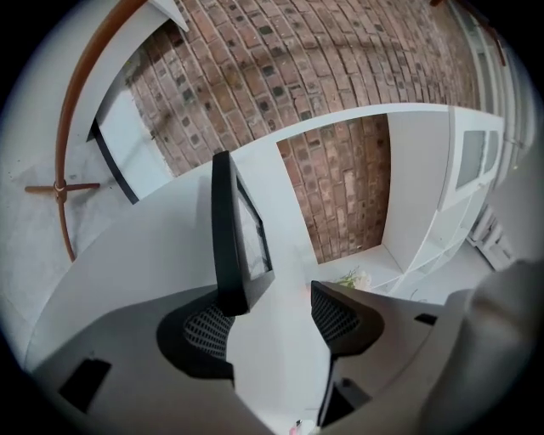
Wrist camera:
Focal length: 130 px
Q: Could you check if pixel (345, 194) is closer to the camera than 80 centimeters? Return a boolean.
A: true
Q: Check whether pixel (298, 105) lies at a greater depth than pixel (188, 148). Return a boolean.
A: false
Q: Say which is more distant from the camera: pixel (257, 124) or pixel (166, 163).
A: pixel (166, 163)
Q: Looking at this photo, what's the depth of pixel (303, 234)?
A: 58.7 centimeters
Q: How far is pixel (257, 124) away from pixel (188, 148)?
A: 30.2 centimeters
